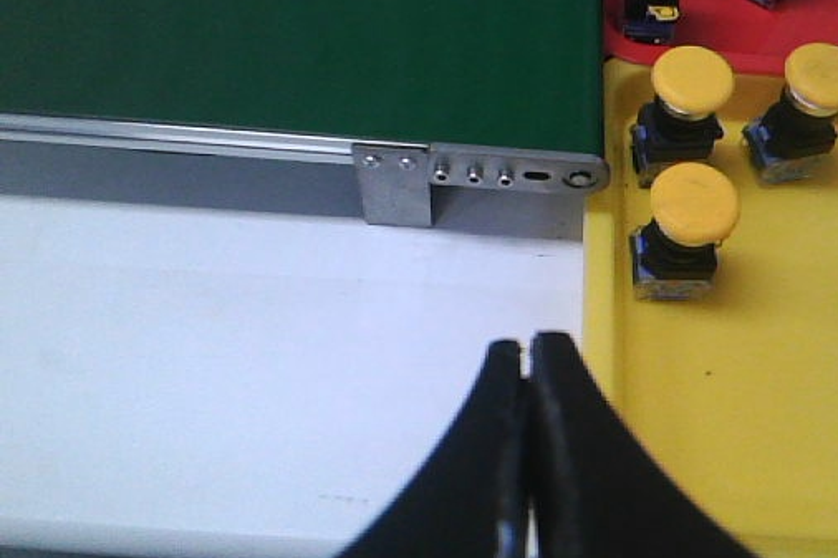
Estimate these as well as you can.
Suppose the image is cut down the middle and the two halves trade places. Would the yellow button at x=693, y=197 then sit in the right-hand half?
no
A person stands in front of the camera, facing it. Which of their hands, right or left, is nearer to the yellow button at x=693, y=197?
left
